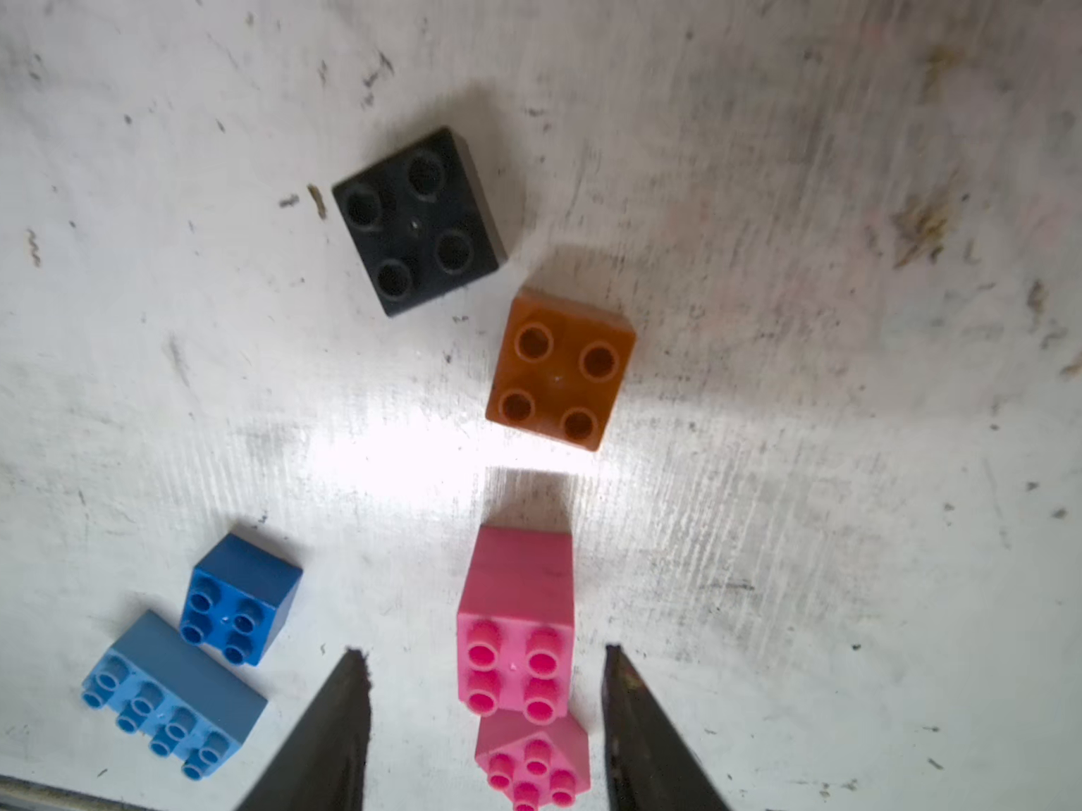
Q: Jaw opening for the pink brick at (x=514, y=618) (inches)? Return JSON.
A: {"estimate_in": 1.2}
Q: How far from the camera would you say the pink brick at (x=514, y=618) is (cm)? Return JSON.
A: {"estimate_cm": 12.6}
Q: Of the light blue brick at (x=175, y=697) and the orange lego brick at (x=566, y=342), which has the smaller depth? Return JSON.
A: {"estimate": "orange lego brick"}
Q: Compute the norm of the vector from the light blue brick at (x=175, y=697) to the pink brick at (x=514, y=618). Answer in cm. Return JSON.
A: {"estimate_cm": 15.5}
